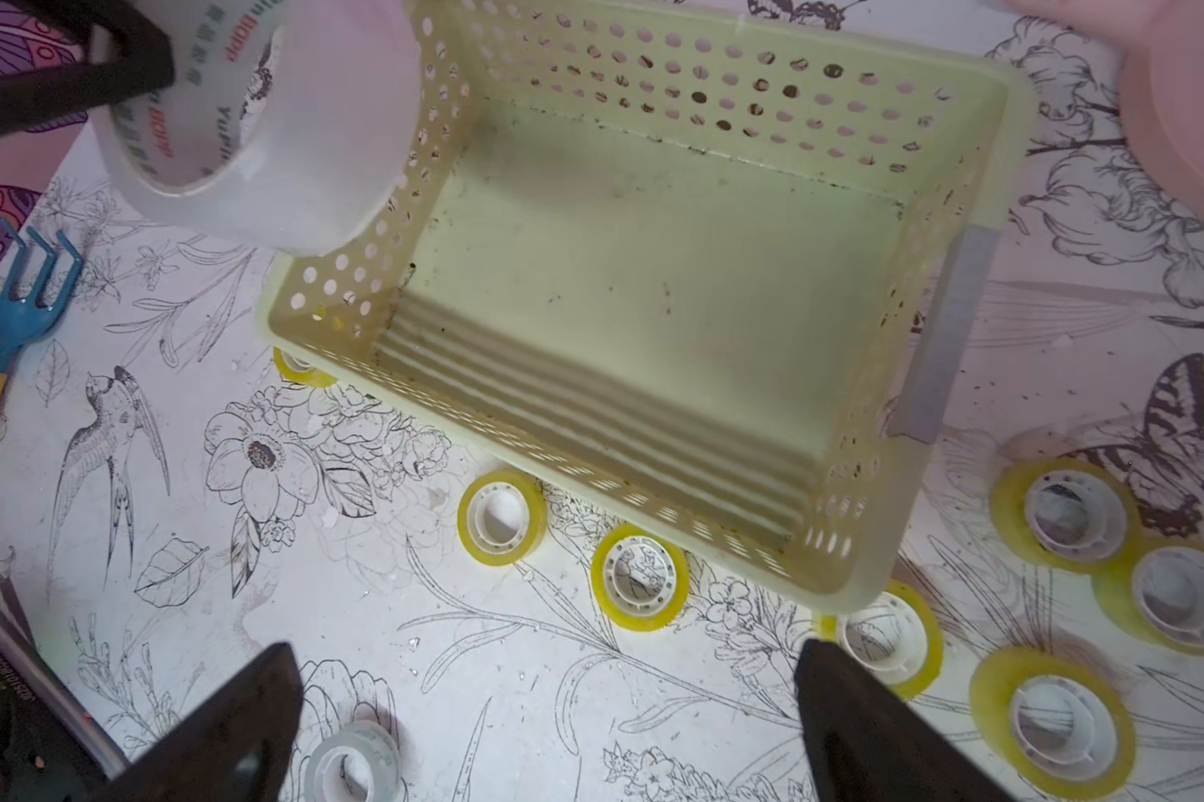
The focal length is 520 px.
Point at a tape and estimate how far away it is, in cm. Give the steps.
Location: (1054, 720)
Edge pixels: (1015, 768), (1093, 674)
Size in the image = √((1093 − 1015)² + (768 − 674)²) = 122 px
True size ≈ 4.8 cm
Distance = focal length × true size ÷ size in the image = 520 × 4.8 ÷ 122 = 20.5 cm
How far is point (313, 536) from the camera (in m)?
0.321
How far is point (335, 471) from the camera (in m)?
0.327
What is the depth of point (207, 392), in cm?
36.2
